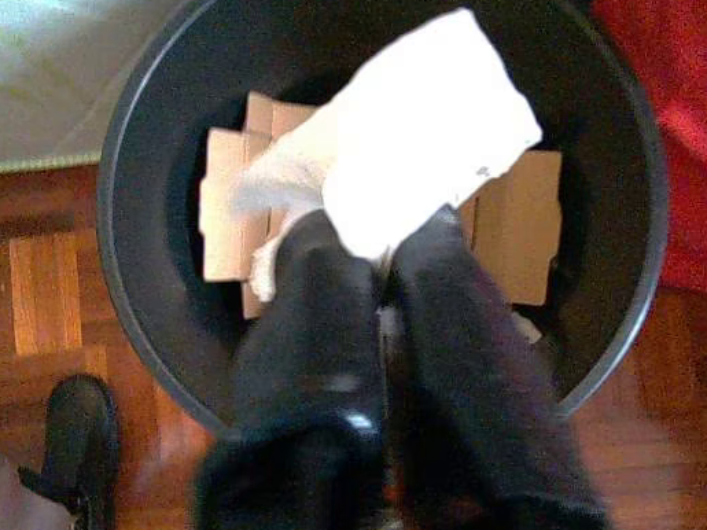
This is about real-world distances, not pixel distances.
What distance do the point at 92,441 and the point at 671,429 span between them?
1.972 ft

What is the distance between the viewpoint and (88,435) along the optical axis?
0.57 meters

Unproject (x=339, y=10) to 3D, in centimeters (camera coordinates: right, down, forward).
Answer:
(-0.9, -16.0, 35.2)

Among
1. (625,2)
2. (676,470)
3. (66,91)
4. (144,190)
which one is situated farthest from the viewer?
(676,470)

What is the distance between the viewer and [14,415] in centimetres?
60.9

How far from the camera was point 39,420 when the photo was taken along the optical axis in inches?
23.82

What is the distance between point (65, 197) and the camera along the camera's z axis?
602mm

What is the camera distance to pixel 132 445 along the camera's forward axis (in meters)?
0.59

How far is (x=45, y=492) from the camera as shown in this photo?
528 millimetres

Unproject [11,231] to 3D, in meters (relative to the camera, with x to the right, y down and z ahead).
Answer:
(-0.375, -0.037, 0.612)

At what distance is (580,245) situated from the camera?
337mm

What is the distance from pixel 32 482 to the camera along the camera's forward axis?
1.703ft

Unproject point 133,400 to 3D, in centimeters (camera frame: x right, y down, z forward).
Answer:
(-23.6, 14.5, 59.3)

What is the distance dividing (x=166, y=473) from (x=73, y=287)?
0.733 feet

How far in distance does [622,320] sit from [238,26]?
0.27 metres

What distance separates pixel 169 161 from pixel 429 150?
31.2 cm

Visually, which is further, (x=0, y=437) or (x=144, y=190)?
(x=0, y=437)

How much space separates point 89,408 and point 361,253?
0.60 meters

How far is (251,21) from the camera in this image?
0.34 metres

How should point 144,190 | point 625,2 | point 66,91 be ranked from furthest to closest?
point 66,91
point 144,190
point 625,2

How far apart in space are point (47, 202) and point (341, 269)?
2.095 feet
